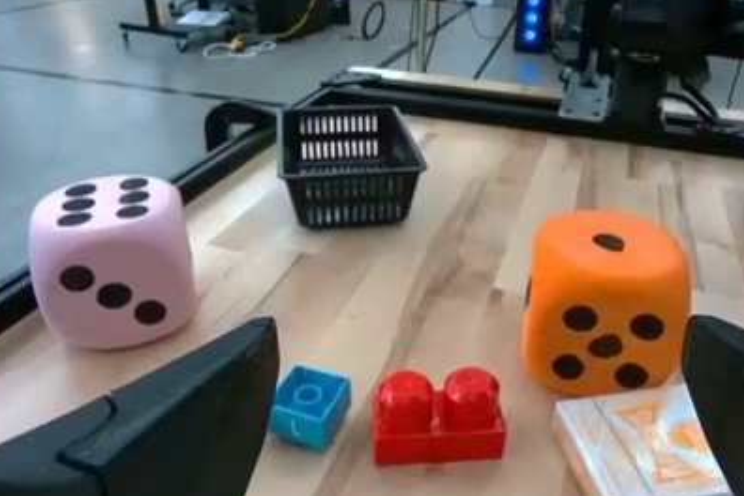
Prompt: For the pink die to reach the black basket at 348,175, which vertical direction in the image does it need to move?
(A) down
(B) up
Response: (B) up

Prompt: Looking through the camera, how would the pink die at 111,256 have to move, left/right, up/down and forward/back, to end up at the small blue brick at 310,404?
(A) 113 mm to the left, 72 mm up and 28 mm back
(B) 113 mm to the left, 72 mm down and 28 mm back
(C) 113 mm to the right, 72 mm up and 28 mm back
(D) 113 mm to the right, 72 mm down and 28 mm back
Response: (D) 113 mm to the right, 72 mm down and 28 mm back

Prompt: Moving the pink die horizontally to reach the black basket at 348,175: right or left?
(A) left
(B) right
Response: (B) right

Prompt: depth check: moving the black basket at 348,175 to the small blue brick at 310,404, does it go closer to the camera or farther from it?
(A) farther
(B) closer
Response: (B) closer

